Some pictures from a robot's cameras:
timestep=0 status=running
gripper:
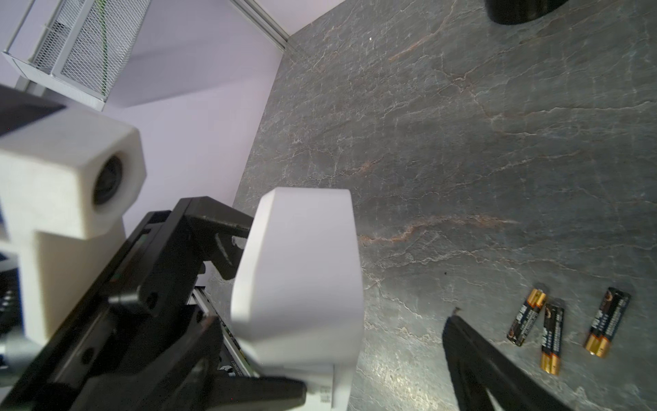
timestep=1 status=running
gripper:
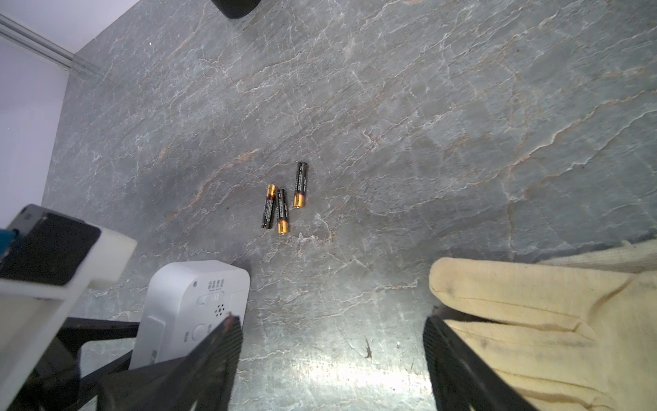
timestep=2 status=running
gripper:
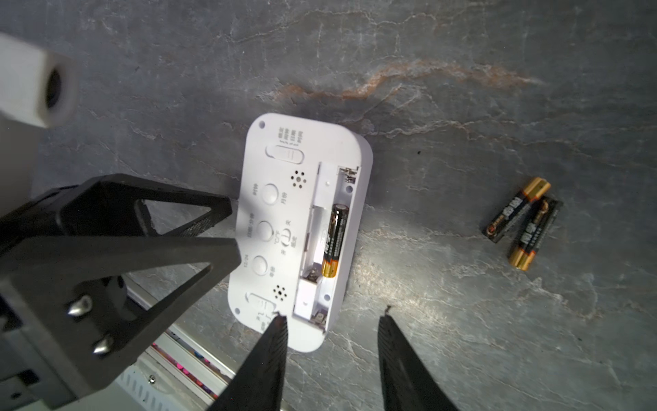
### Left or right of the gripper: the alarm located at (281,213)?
Left.

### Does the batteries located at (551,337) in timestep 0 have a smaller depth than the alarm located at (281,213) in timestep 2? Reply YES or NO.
NO.

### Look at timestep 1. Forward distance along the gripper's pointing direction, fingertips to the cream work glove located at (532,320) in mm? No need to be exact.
35 millimetres.

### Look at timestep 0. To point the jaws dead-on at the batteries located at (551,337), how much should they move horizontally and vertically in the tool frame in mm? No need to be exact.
Right: 162 millimetres and down: 73 millimetres.

